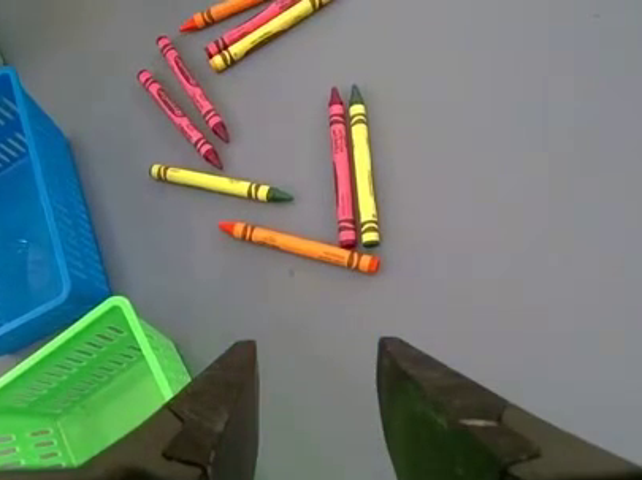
the green tray @ column 64, row 398 lateral position vs fingertips:
left by 125 millimeters
in-plane offset from the gripper's centerline to the red crayon @ column 148, row 81:
left by 86 millimeters, up by 62 millimeters
jaw tips to the yellow-green crayon @ column 359, row 113 forward along the approach axis:
192 millimeters
lateral correction for the yellow-green crayon @ column 359, row 113:
right
vertical end effector jog to the yellow-green crayon @ column 359, row 113 in wrist frame:
up by 45 millimeters
the orange crayon @ column 359, row 262 lateral side relative to the gripper:
right
